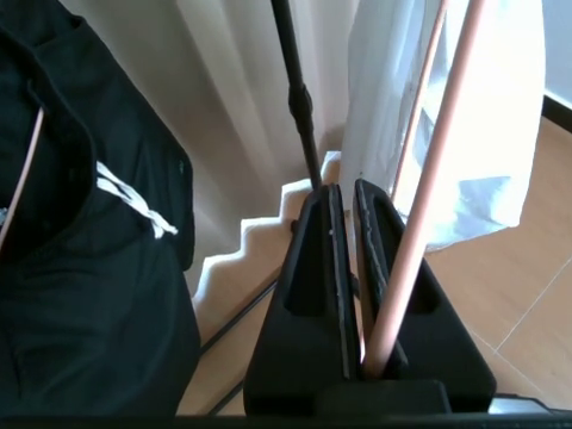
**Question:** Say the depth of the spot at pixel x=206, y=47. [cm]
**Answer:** approx. 70.8cm

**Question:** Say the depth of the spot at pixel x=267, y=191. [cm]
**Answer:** approx. 122.2cm

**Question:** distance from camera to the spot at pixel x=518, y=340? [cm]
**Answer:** approx. 110.9cm

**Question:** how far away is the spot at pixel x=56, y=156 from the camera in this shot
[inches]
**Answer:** approx. 15.6in

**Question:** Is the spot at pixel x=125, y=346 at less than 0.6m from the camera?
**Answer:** yes

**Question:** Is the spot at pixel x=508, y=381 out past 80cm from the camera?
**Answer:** yes

